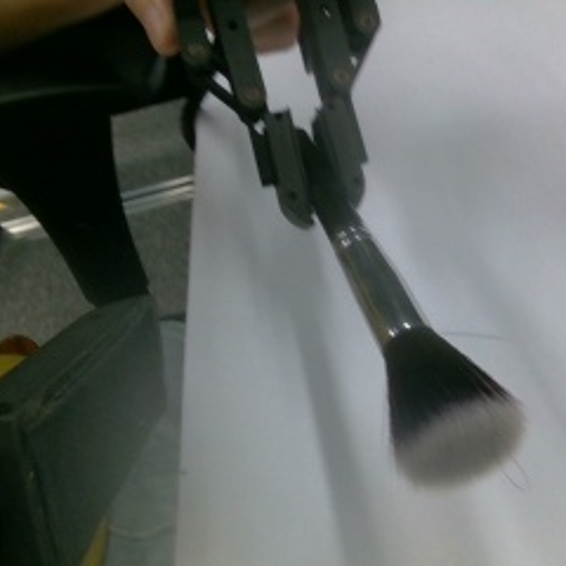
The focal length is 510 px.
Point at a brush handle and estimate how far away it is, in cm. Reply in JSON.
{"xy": [385, 303], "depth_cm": 12.5}
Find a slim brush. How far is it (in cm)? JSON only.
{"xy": [456, 418], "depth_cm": 9.2}
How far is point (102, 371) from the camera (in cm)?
7.3
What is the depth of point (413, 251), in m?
0.272
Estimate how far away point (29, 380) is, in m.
0.065
